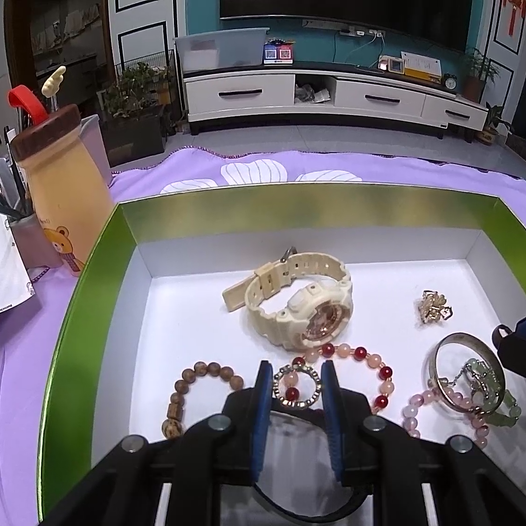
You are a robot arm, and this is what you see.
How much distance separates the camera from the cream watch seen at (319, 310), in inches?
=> The estimated depth of the cream watch seen at (319, 310) from the camera is 6.0 inches.
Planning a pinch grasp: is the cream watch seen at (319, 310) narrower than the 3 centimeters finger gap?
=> no
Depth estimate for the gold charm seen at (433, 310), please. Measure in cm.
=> Along the camera's viewing axis, the gold charm seen at (433, 310) is 17.8 centimeters out.
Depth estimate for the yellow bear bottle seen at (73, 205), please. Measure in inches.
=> The yellow bear bottle seen at (73, 205) is at a depth of 6.3 inches.
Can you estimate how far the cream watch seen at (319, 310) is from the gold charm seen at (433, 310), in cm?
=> The cream watch seen at (319, 310) lies at a distance from the gold charm seen at (433, 310) of about 8.5 centimeters.
